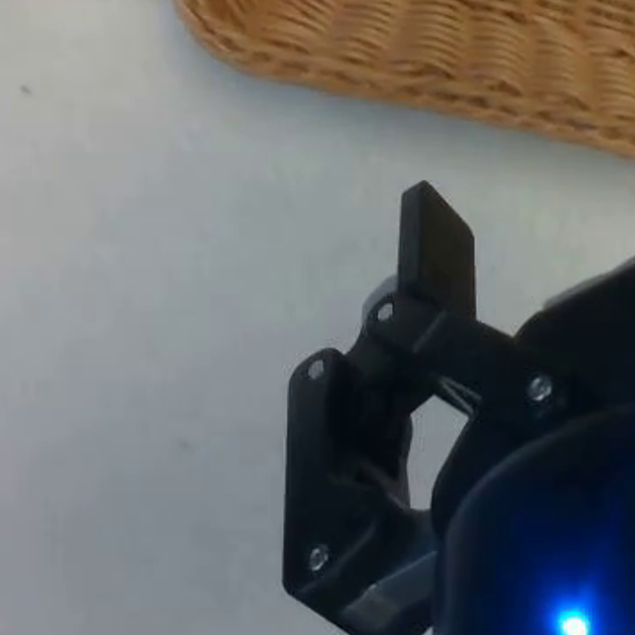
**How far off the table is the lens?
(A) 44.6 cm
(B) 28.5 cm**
(A)

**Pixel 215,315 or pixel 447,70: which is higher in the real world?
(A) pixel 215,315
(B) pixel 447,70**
(B)

